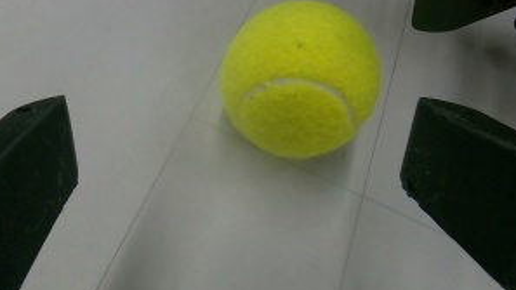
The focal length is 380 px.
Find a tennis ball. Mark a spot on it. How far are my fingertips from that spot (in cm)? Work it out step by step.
Where the fingertips would meet: at (231, 131), depth ≈ 10.8 cm
Tennis ball: at (301, 59), depth ≈ 13.5 cm
Ahead = object depth − fingertip depth = 13.5 − 10.8 = 2.7 cm
Right of the fingertips ≈ 2.6 cm
Down from the fingertips ≈ -2.7 cm
Distance = √(ahead² + right² + down²) = √(2.7² + 2.6² + (-2.7)²) = 4.6 cm
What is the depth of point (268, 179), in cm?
17.9
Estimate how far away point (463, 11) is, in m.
0.127
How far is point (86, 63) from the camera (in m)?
0.191
